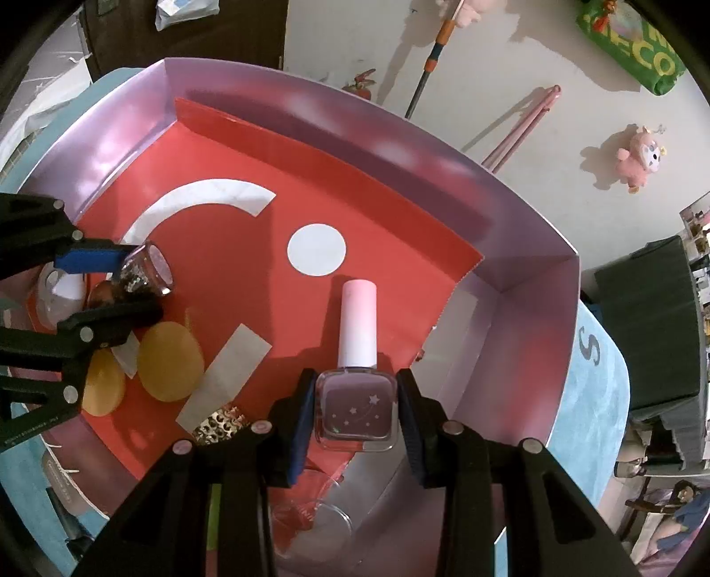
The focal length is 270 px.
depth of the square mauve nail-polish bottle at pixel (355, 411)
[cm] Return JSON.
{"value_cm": 10.2}
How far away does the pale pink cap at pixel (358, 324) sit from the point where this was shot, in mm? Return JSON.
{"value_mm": 122}
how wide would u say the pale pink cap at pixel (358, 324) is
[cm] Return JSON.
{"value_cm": 1.7}
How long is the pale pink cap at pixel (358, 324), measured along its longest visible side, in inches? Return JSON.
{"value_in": 1.6}
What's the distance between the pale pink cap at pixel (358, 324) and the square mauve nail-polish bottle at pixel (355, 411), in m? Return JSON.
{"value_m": 0.039}
